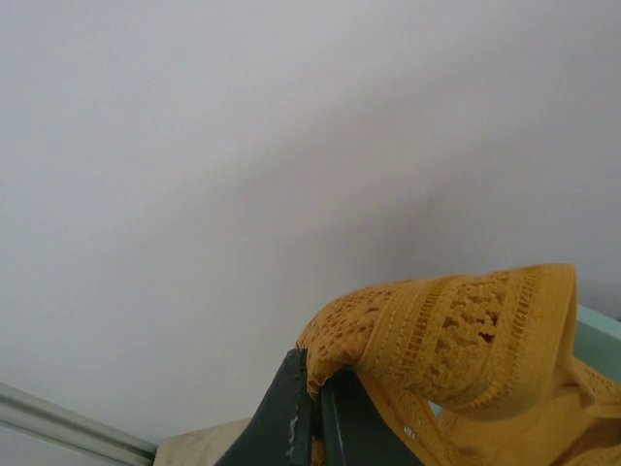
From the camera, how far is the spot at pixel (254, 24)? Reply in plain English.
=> The spot at pixel (254, 24) sits about 0.174 meters away.
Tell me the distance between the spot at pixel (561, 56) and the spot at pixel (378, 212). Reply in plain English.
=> Roughly 0.129 meters.
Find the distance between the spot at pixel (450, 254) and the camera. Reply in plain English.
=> About 0.288 meters.
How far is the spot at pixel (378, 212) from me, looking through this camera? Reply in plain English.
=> The spot at pixel (378, 212) sits about 0.256 meters away.
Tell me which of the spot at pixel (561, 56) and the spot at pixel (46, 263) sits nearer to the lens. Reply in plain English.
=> The spot at pixel (561, 56).
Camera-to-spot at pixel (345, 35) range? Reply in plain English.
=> Roughly 0.179 meters.
